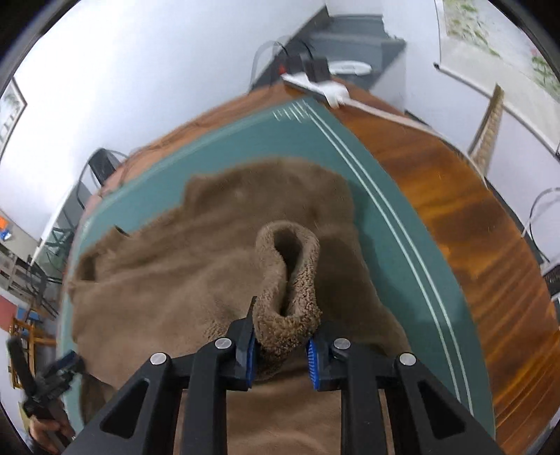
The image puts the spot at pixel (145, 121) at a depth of 138 cm.
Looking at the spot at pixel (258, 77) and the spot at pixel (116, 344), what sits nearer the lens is the spot at pixel (116, 344).
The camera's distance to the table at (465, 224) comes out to 19 cm.
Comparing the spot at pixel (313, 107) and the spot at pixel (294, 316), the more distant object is the spot at pixel (313, 107).
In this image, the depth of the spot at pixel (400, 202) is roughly 23 cm.
